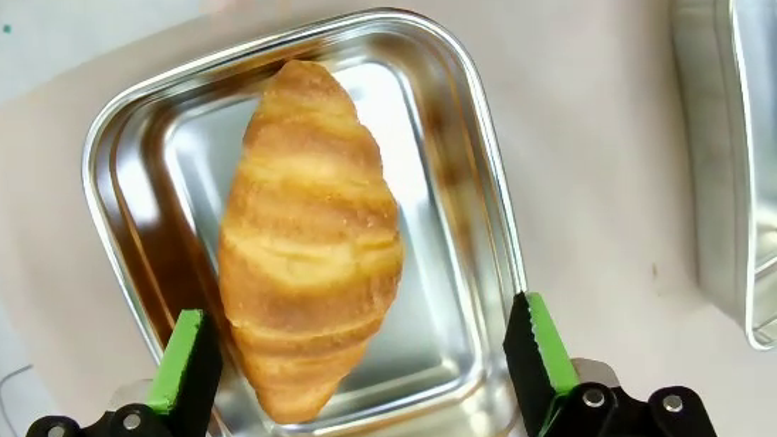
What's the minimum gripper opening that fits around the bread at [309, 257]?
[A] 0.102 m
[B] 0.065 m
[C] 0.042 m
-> B
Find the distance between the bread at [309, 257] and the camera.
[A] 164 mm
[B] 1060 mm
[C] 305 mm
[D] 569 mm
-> A
